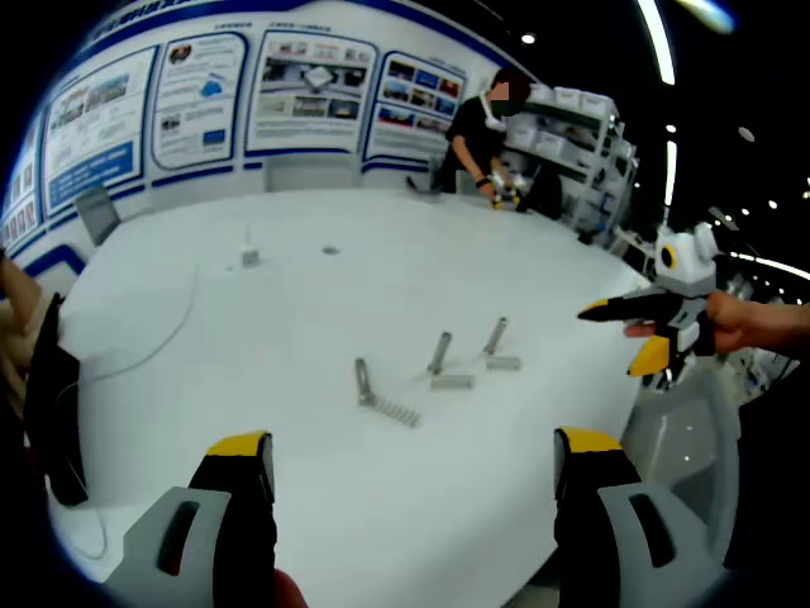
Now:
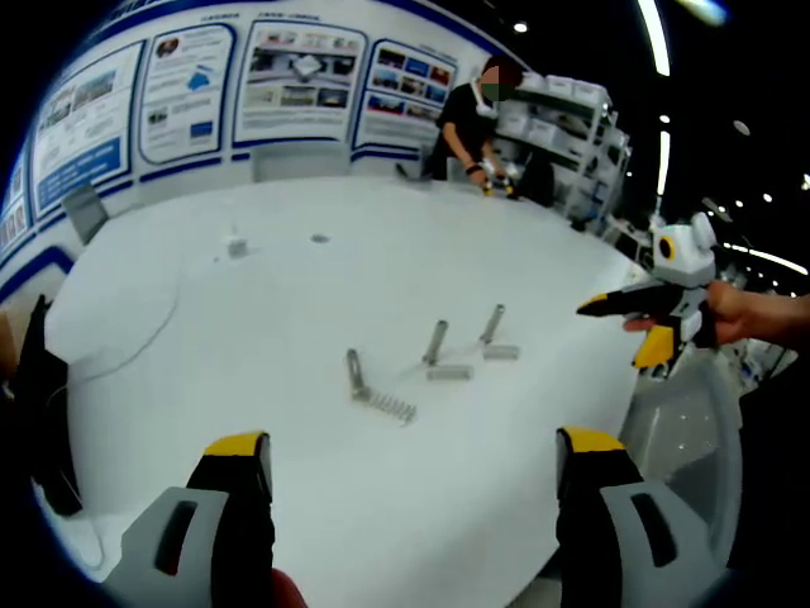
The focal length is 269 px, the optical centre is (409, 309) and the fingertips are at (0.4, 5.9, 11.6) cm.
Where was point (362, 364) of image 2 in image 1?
[369, 372]
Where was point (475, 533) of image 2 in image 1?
[475, 535]
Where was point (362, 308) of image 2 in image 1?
[370, 319]
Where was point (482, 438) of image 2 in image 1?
[484, 444]
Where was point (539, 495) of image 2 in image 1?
[539, 500]
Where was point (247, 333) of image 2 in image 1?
[258, 340]
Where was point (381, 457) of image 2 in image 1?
[385, 460]
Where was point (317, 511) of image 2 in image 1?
[320, 510]
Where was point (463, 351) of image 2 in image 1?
[467, 361]
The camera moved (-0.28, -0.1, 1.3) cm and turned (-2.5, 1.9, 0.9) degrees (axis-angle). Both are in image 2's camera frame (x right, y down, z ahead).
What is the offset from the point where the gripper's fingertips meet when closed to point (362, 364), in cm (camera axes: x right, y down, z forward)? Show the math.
In image 1: (369, 372)
Lens distortion: small
Without the rotation = (369, 372) rotated by (2.5, -1.9, -0.9) degrees = (361, 361)
Disparity in y = 361 - 364 = -3 px, too small to triangulate
Depth by eye: about 28.6 cm
Right of the camera: about -5.1 cm
Down from the camera: about 6.0 cm
From the fingertips = (right, down, depth) - fingertips = (-5.1, 6.0, 28.6) - (0.4, 5.9, 11.6) = (-5.5, 0.1, 17.0) cm
Between the fingers? no
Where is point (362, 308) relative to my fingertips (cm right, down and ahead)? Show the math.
In image 1: (370, 319)
Lens distortion: small
Without the rotation = (370, 319) rotated by (2.5, -1.9, -0.9) degrees = (361, 308)
Disparity in x = 361 - 362 = -1 px, too small to triangulate
Depth by eye: about 36.2 cm
Right of the camera = (x - centre x) * depth / focal length = (362 - 409) * 36.2 / 269 = -6.3 cm
Down from the camera = (y - centre y) * depth / focal length = (308 - 309) * 36.2 / 269 = -0.1 cm
From the fingertips = (right, down, depth) - fingertips = (-6.3, -0.1, 36.2) - (0.4, 5.9, 11.6) = (-6.7, -6.0, 24.6) cm
Between the fingers? no
